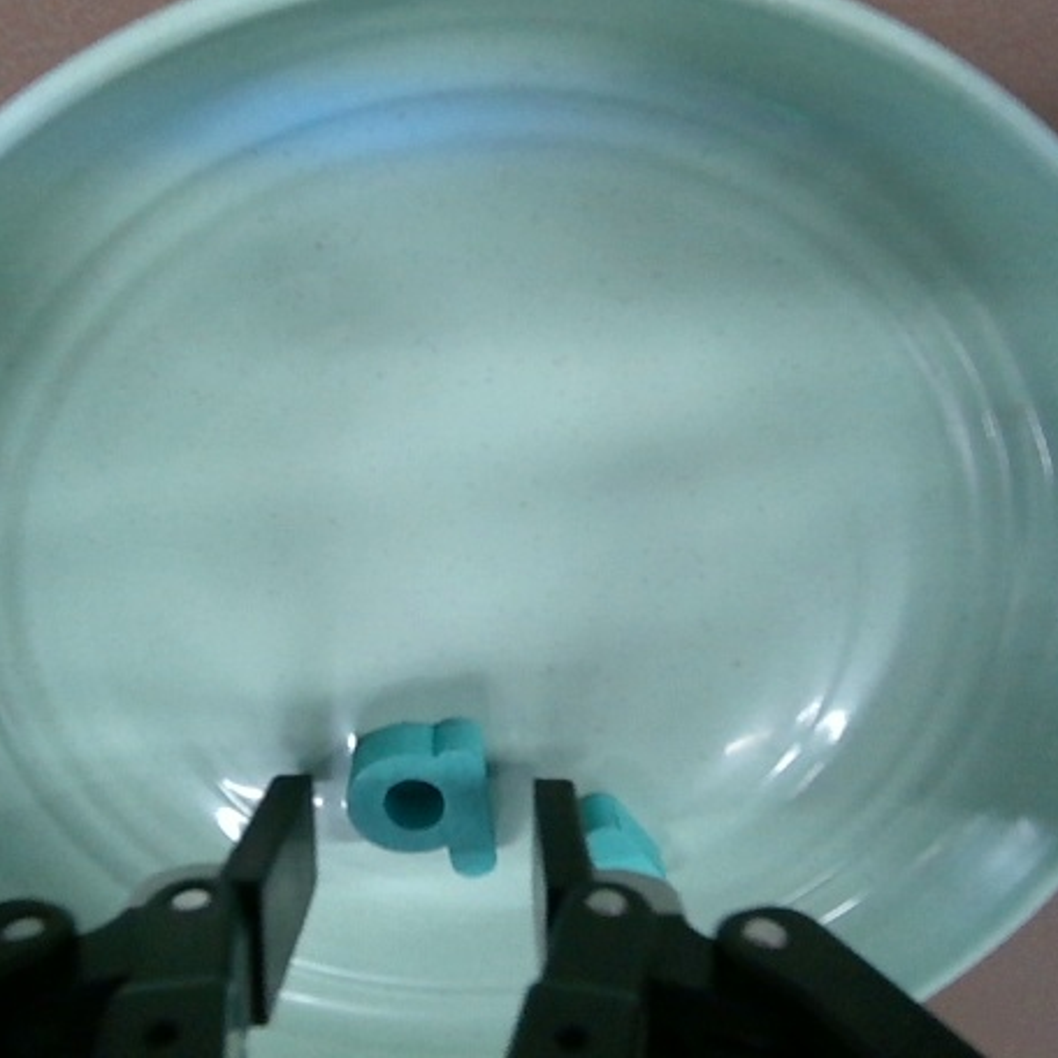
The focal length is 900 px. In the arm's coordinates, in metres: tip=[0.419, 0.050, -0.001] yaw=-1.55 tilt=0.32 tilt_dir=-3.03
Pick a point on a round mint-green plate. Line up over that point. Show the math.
Round mint-green plate: at (590, 351)
Spot straight below the gripper: (426, 831)
Gap right in the image ≈ 0.026 m
Gap up in the image ≈ 0.089 m
Image right, in the arm's axes = (cos(yaw), sin(yaw)) = (cos(-1.55), sin(-1.55)) = (0.021, -1.000)
Image up, in the arm's axes = (-sin(yaw), cos(yaw)) = (1.000, 0.021)
Move = gap right × image right + gap up × image up = 0.026 × (0.021, -1.000) + 0.089 × (1.000, 0.021) = (0.090, -0.024) m
Target = tip + move = (0.419, 0.050) + (0.090, -0.024) = (0.509, 0.026) m
Length of the move = √(0.090² + (-0.024)²) = 0.093 m
Lined up to begin with (within 0.02 m)? 0.093 ≥ 0.02, so no
